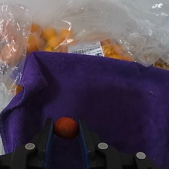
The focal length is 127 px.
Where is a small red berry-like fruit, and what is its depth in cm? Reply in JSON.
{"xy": [66, 128], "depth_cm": 10.8}
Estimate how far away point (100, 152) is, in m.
0.070
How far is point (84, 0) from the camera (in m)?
0.173
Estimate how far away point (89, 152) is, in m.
0.070
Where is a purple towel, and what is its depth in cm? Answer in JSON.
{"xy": [109, 95], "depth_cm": 18.4}
